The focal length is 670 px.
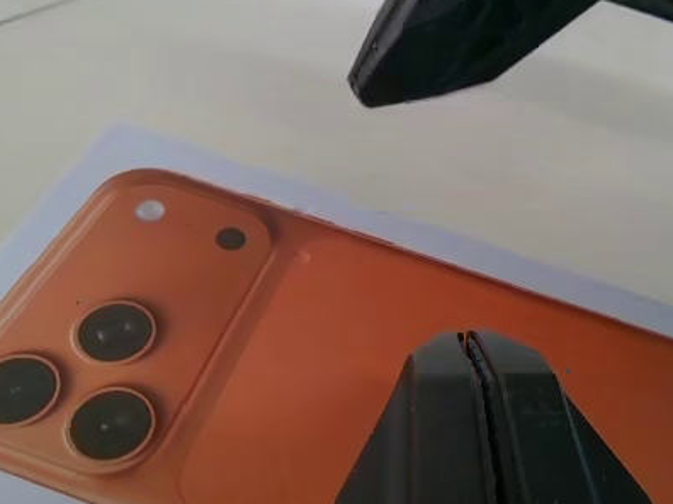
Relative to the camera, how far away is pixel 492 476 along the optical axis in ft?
0.201

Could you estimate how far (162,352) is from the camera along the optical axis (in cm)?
13.7

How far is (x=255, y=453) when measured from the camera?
111mm

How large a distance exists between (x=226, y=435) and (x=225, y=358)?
16 mm

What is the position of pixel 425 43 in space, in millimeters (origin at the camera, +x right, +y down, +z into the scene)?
(19, -44, 141)

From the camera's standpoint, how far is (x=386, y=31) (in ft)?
0.474

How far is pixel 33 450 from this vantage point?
0.122 meters

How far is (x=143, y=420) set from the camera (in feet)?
0.416

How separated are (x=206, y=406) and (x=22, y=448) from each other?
0.114 ft

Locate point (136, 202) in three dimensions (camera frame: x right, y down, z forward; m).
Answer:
(-0.046, -0.011, 0.161)

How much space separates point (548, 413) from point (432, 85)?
95 millimetres

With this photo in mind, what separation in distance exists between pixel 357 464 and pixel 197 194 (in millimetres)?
105

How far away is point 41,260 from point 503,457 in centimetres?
11.9

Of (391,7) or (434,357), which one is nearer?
(434,357)

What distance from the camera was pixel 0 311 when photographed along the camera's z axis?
14.2cm

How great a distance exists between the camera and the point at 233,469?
0.357 feet

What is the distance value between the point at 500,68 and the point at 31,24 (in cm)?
25.7

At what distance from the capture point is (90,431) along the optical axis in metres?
0.124

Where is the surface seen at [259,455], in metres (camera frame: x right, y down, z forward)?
(-0.013, 0.034, 0.110)
